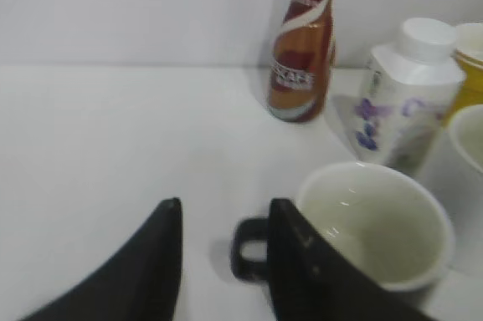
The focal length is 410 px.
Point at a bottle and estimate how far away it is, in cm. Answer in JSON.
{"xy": [303, 51], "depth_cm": 35.2}
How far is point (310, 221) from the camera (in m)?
0.246
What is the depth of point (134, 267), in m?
0.081
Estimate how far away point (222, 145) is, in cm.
38.0
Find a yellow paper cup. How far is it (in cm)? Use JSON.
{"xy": [469, 53], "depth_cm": 37.1}
